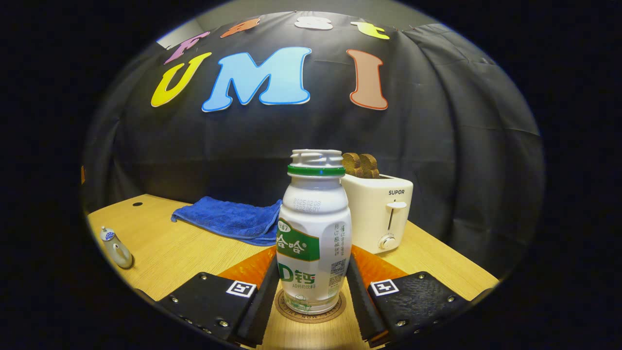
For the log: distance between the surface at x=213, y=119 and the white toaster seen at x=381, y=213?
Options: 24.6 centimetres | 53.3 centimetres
53.3 centimetres
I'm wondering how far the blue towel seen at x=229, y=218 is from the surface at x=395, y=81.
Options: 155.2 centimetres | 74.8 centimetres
74.8 centimetres
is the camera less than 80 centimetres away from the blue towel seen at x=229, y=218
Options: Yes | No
Yes
